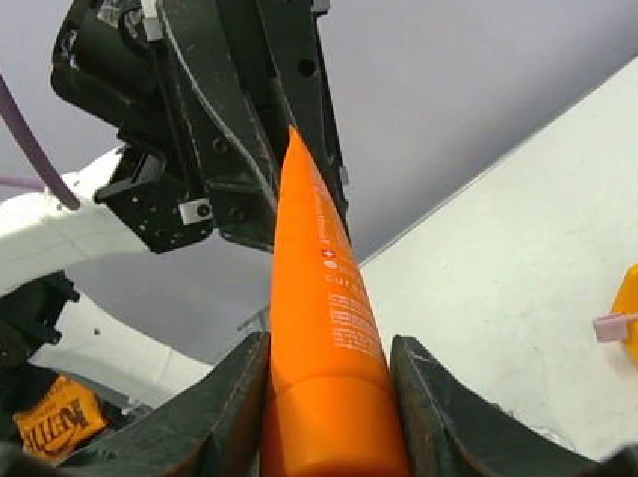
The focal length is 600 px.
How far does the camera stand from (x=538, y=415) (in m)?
0.56

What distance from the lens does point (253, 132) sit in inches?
8.76

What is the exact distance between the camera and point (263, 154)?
0.716ft

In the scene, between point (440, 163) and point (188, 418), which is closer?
point (188, 418)

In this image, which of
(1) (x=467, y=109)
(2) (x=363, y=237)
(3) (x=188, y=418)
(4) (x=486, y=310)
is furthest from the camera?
(2) (x=363, y=237)

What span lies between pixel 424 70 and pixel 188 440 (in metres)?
0.79

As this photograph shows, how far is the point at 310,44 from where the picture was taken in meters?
0.24

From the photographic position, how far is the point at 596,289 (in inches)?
24.08

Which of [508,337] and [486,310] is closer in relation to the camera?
[508,337]

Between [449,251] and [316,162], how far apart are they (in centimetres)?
59.5

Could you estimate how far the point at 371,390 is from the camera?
114mm

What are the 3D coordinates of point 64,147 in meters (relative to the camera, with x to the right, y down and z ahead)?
(-0.319, -0.114, 0.765)

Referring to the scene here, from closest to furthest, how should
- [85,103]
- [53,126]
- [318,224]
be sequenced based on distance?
[318,224] < [85,103] < [53,126]

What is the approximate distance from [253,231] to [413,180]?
68.1 cm

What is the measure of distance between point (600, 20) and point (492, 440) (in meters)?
0.90

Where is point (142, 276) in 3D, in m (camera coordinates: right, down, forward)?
(-0.261, 0.058, 0.892)

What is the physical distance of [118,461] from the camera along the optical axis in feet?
0.23

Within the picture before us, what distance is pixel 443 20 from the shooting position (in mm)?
781

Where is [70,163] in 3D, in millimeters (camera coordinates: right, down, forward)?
(-317, -95, 777)

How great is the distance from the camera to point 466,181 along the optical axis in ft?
3.02

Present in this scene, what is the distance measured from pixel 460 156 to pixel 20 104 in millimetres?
591

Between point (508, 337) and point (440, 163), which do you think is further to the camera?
point (440, 163)
